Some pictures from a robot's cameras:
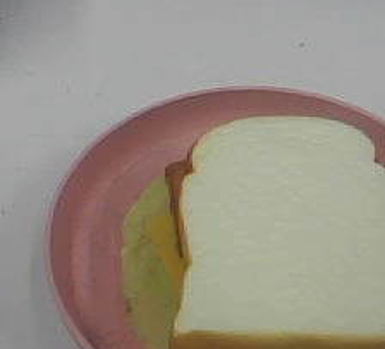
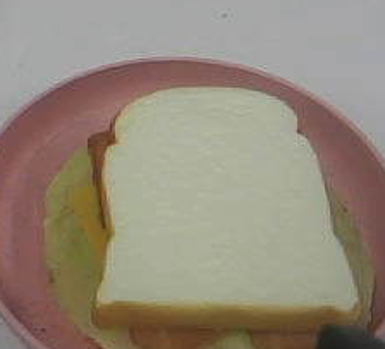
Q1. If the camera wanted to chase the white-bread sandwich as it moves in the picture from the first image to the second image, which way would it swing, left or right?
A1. left

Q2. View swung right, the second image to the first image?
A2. no

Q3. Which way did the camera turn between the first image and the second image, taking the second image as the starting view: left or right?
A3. left

